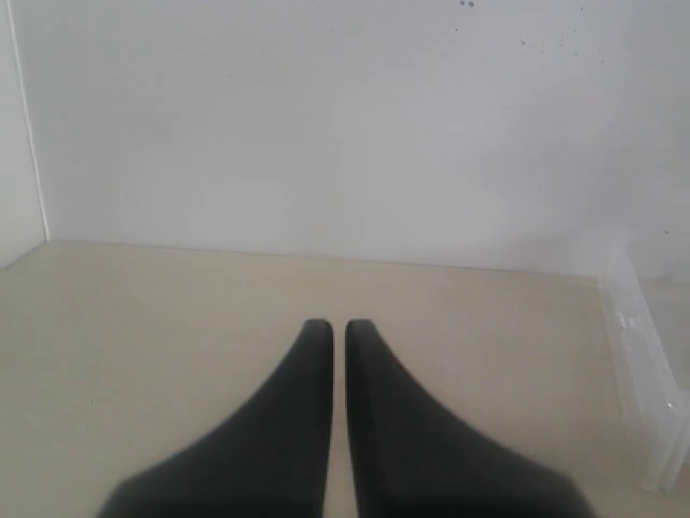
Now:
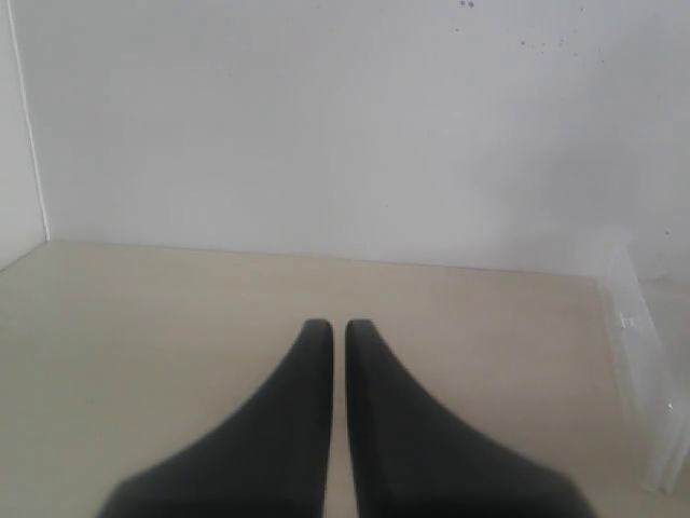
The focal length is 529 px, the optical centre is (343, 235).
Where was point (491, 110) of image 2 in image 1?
[491, 110]
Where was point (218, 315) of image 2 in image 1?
[218, 315]
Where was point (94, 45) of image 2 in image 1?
[95, 45]
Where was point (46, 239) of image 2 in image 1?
[47, 238]
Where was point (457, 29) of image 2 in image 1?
[458, 29]
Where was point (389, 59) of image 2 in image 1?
[390, 60]
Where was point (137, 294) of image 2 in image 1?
[138, 293]
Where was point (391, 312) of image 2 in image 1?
[392, 312]
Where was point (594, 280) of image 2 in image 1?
[594, 280]
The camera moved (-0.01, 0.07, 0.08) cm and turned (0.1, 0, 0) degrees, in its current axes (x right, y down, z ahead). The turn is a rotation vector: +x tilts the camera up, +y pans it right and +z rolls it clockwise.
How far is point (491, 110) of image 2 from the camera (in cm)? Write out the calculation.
Same point in image 1: (491, 110)
Lens distortion: small
With the camera's turn undone = (491, 110) rotated by (-0.1, 0, 0) degrees = (491, 111)
Shift in y = 111 − 110 = 1 px, too small to triangulate
Estimated depth ≈ 57.0 cm
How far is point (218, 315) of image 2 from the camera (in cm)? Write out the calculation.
Same point in image 1: (218, 315)
Lens distortion: small
With the camera's turn undone = (218, 315) rotated by (-0.1, 0, 0) degrees = (218, 316)
Shift in y = 316 − 315 = 1 px, too small to triangulate
Estimated depth ≈ 55.0 cm
